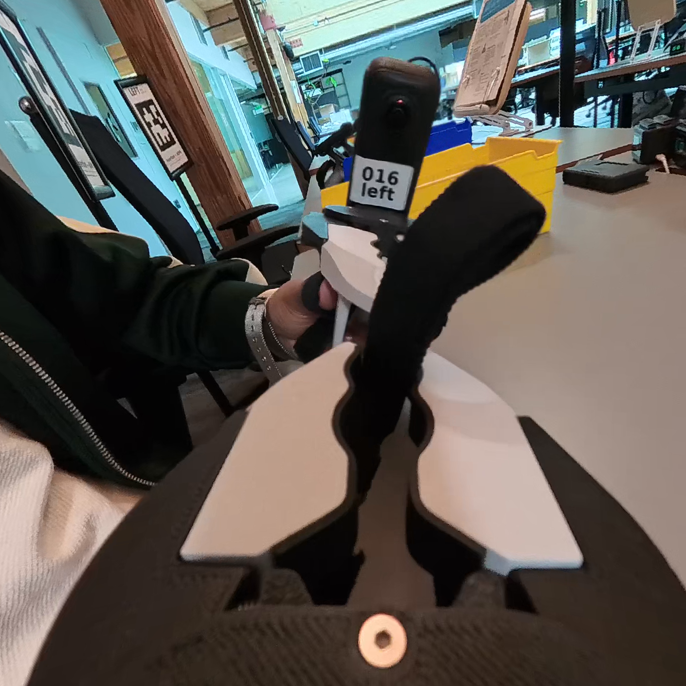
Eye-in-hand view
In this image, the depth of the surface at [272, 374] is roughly 34.0 centimeters.
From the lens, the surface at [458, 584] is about 6.8 centimeters away.
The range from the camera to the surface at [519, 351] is 30.3 centimeters.
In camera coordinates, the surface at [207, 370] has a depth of 38.3 centimeters.
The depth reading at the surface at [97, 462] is 28.2 centimeters.
